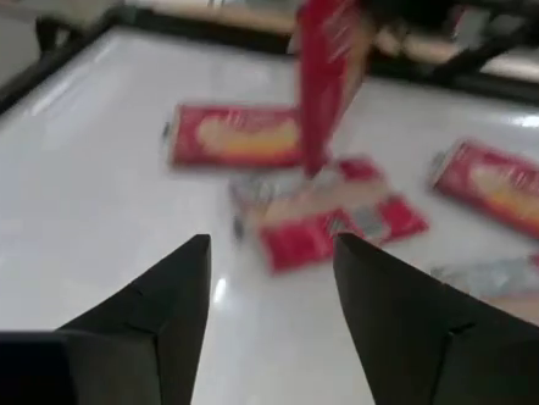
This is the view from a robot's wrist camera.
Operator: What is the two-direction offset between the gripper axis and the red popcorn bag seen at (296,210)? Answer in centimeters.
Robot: right by 4.0 cm / down by 8.1 cm
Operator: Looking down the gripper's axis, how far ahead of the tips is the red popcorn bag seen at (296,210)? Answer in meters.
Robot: 0.225 m
